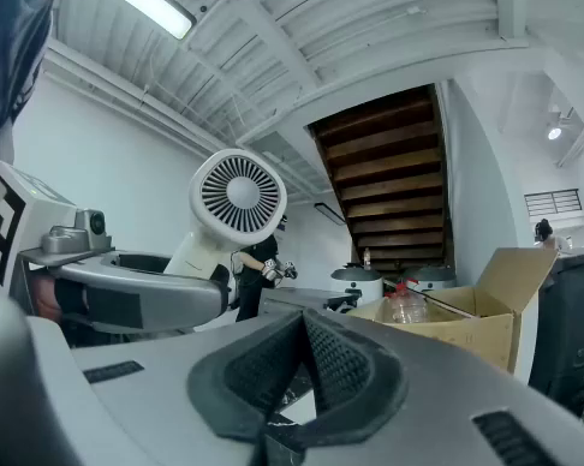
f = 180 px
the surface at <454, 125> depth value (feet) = 3.6
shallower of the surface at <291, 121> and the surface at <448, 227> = surface at <291, 121>
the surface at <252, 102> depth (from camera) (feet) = 5.2
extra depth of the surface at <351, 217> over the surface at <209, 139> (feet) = 1.8
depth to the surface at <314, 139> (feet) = 5.9
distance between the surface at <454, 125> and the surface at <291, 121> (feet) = 5.1
